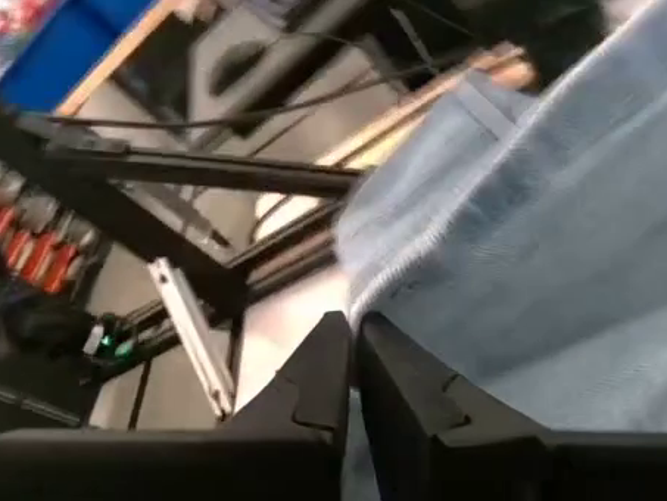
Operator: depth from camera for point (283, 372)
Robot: 2.9 inches
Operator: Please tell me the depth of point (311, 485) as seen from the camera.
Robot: 1.4 inches
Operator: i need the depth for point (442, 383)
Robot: 2.8 inches
